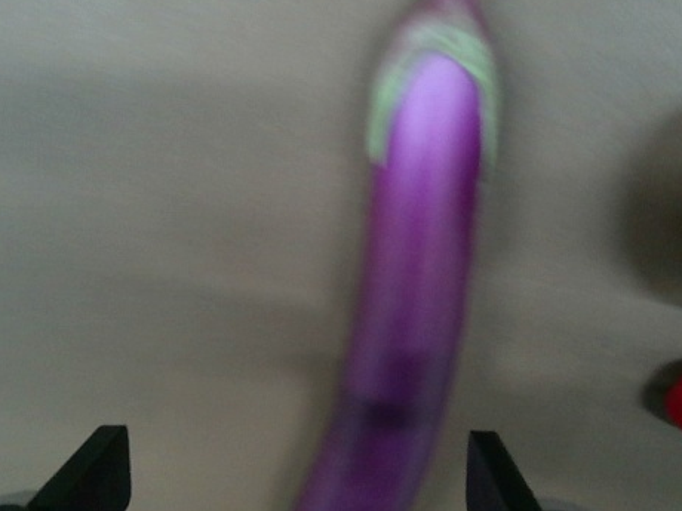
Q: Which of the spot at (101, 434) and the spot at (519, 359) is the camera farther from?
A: The spot at (519, 359)
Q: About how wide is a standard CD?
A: About 12 centimeters
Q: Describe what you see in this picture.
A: A blurry close-up from a gripper camera shows a long purple eggplant on a pale surface, with two dark gripper tips at the bottom and part of a red object at the right edge.
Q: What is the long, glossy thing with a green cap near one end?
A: It looks like a long, slender purple eggplant.
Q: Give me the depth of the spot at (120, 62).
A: About 0.208 m
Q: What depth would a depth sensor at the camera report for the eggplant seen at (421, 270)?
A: About 0.179 m
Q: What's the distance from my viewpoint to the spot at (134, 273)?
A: About 0.231 m
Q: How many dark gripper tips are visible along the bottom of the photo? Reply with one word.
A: Two
